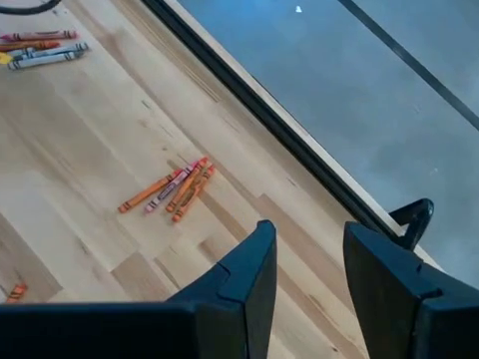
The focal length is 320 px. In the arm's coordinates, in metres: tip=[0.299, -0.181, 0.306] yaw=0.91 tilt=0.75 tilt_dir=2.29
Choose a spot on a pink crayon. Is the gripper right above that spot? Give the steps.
Pink crayon: at (180, 179)
Going straight down, the gripper lands at: (248, 287)
Offset right in the image ≈ -0.095 m
Offset up in the image ≈ 0.133 m
Image right, in the arm's axes = (cos(yaw), sin(yaw)) = (cos(0.91), sin(0.91)) = (0.614, 0.790)
Image up, in the arm's axes = (-sin(yaw), cos(yaw)) = (-0.790, 0.614)
Move = offset right · image right + offset up · image up = -0.095 · (0.614, 0.790) + 0.133 · (-0.790, 0.614) = (-0.163, 0.007) m
New position = tip + move = (0.299, -0.181) + (-0.163, 0.007) = (0.136, -0.174) m
Length of the move = √((-0.163)² + 0.007²) = 0.163 m
Lined up (within 0.02 m)? 0.163 ≥ 0.02, so no
